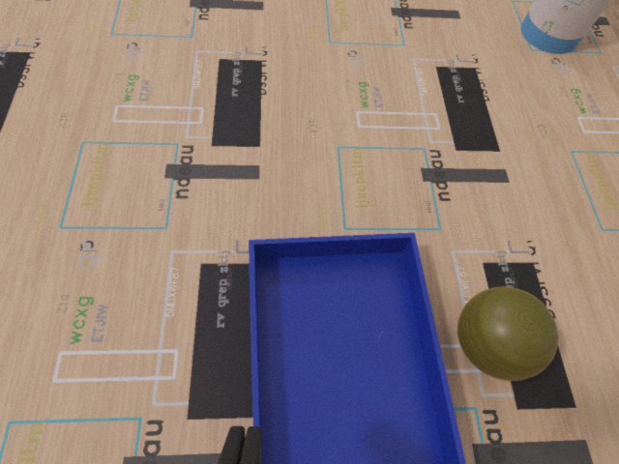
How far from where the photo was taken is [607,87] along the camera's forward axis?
0.37m

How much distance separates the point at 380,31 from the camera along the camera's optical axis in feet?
1.24

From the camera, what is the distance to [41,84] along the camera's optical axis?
1.058ft

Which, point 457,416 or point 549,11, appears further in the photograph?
point 549,11

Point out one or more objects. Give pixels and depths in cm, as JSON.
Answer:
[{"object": "ball", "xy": [508, 333], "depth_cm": 21.1}, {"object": "tray", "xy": [347, 354], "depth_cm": 24.4}]

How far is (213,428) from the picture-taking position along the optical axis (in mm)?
224

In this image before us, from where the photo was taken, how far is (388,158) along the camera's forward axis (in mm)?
314

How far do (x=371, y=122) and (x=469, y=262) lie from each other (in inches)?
5.00

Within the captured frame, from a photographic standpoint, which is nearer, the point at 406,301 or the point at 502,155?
the point at 406,301

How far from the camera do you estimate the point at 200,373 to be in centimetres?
23.6

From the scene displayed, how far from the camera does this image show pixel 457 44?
37.7 centimetres

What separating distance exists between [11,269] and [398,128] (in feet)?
0.90

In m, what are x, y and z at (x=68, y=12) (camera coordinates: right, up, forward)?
(-0.201, 0.183, 0.361)

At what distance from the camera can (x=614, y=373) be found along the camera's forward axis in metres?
0.25

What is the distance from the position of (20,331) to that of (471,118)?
0.33 meters

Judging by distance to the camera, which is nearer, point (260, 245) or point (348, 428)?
point (348, 428)

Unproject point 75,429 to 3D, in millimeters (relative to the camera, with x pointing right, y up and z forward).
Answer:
(-118, -100, 219)

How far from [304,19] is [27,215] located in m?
0.27
